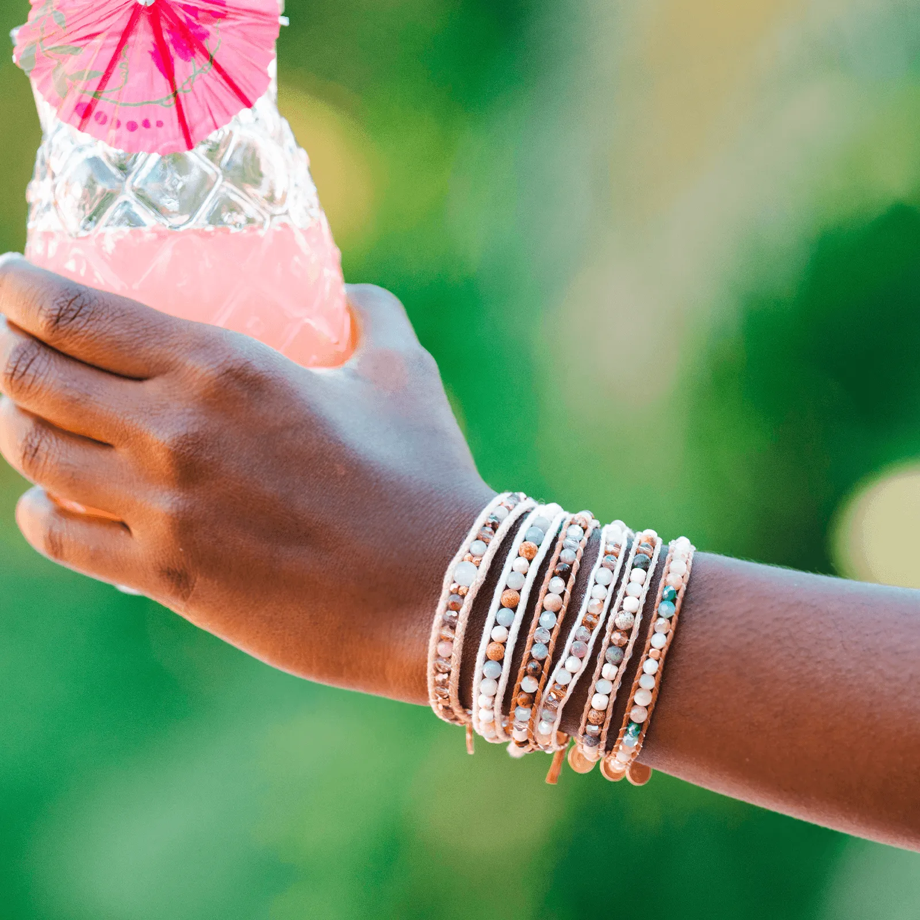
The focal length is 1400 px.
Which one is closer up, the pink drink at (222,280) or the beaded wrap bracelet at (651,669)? beaded wrap bracelet
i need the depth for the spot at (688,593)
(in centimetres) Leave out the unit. 31.8
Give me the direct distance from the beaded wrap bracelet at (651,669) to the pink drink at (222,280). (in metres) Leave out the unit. 0.145
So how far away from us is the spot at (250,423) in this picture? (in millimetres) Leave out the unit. 315
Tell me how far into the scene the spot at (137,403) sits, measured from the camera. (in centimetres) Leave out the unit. 31.5
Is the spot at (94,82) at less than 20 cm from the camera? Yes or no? No
